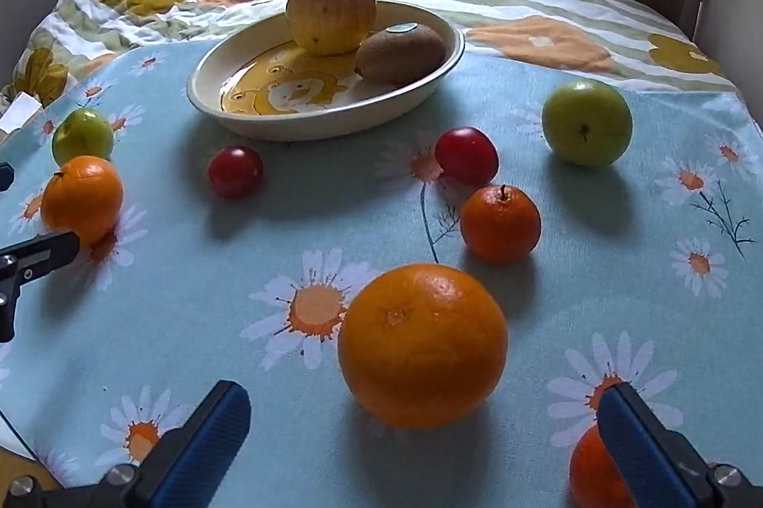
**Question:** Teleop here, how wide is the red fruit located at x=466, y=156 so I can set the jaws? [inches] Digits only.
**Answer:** 1.4

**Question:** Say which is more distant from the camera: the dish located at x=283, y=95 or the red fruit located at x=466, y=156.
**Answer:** dish

